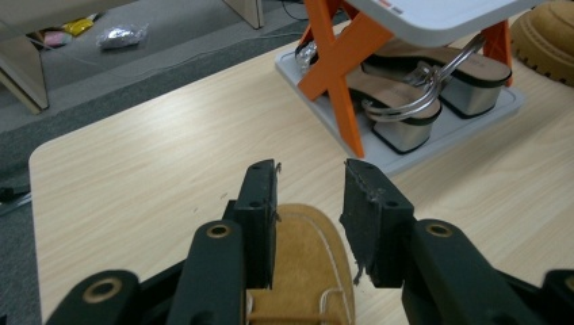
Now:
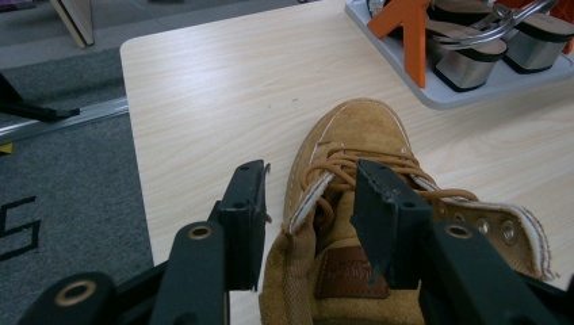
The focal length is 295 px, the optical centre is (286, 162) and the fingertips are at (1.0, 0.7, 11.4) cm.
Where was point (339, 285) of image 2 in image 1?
out of view
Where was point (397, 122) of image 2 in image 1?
[323, 238]
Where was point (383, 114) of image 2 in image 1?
[307, 232]
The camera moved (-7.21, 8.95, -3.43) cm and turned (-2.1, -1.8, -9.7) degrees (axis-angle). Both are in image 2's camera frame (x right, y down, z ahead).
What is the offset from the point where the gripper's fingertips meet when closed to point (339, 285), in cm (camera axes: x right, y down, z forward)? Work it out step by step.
Same point in image 1: out of view, so can't triangulate
Depth by eye ≈ 15.3 cm
Right of the camera = (x - centre x) · depth / focal length = (339 - 286) · 15.3 / 295 = 2.7 cm
Down from the camera = (y - centre y) · depth / focal length = (285 - 162) · 15.3 / 295 = 6.4 cm
Offset = (right, down, depth) - fingertips = (2.7, 6.4, 15.3) - (1.0, 0.7, 11.4) = (1.7, 5.7, 3.9) cm
If I closed now, would that point be between the fingertips? no
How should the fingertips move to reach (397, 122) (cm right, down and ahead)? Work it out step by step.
Same point in image 1: (323, 238)
Lens distortion: small
With the camera's turn undone = (323, 238) rotated by (2.1, 1.8, 9.7) degrees = (320, 233)
Disparity in y = 233 - 122 = 111 px
Pixels from centre = 233 - 162 = 71 px
Depth = (focal length · move down - pixels from centre · move ahead) / disparity = (295 · 8.95 - 71 · (-3.43)) / 111 = (2640.25 - (-243.53)) / 111 = 2883.78 / 111 = 26.0 cm
Right of the camera = (x - centre x) · depth / focal length = (397 - 286) · 26.0 / 295 = 9.8 cm
Down from the camera = (y - centre y) · depth / focal length = (122 - 162) · 26.0 / 295 = -3.5 cm
Offset = (right, down, depth) - fingertips = (9.8, -3.5, 26.0) - (1.0, 0.7, 11.4) = (8.8, -4.2, 14.6) cm
If I closed now, would that point be between the fingertips? no
